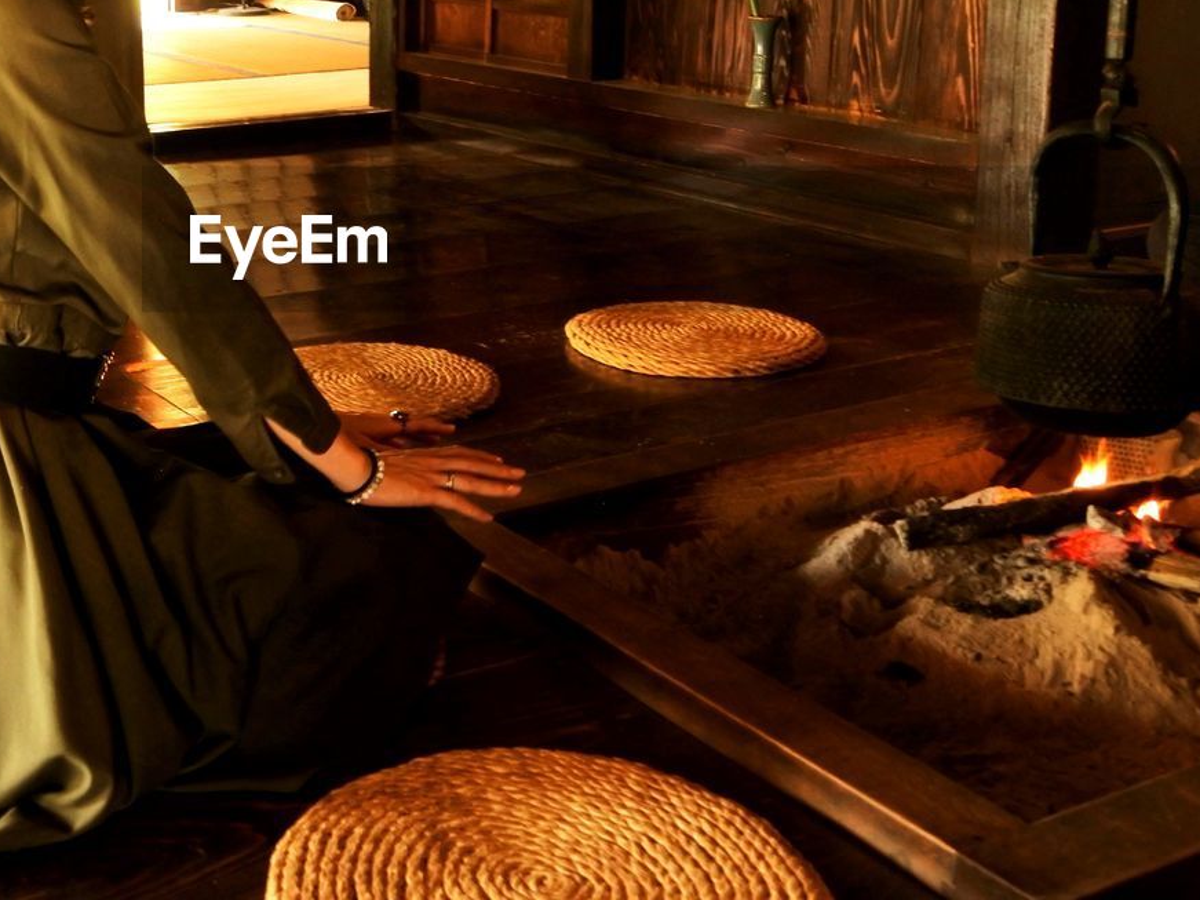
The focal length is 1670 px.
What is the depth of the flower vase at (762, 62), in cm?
479.3
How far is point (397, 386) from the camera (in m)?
2.980
